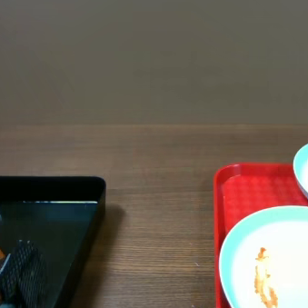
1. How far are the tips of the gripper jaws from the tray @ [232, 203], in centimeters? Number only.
29.9
